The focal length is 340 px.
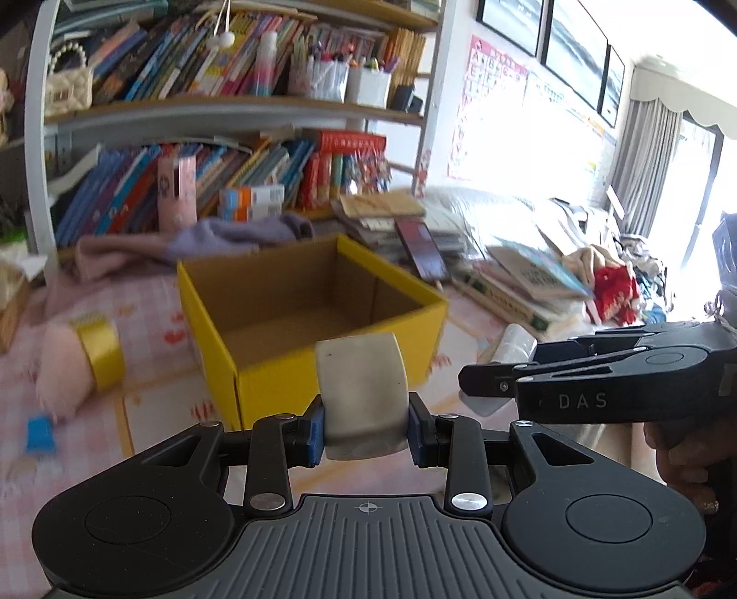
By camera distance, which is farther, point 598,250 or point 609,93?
point 609,93

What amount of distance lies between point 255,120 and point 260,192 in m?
0.251

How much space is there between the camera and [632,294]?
4.588ft

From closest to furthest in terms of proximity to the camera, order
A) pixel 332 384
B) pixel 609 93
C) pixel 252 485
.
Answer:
1. pixel 252 485
2. pixel 332 384
3. pixel 609 93

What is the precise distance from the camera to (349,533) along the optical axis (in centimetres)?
5.2

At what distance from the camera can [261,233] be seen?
2.203ft

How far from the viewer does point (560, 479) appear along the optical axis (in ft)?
0.200

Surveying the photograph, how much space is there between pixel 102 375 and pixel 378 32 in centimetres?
95.4

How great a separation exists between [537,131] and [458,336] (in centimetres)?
169.7

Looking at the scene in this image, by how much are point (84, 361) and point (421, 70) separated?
3.328ft

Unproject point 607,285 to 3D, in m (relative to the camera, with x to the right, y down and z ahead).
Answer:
(1.162, -0.159, 1.403)

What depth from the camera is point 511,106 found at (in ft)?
4.500

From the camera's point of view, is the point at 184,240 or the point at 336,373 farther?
the point at 184,240

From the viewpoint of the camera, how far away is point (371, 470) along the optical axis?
0.310 m

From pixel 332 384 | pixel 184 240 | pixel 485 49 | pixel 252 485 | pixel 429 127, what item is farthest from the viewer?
pixel 485 49

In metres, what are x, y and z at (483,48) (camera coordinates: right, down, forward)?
(0.491, -1.178, 1.099)

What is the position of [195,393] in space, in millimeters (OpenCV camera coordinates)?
(-200, 85, 350)

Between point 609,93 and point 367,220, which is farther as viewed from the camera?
point 609,93

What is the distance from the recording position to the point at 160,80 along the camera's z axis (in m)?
0.482

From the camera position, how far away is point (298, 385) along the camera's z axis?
275 millimetres

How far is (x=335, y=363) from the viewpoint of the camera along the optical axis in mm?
146

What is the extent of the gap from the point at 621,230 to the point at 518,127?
2.114 meters

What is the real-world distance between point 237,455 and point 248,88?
787mm
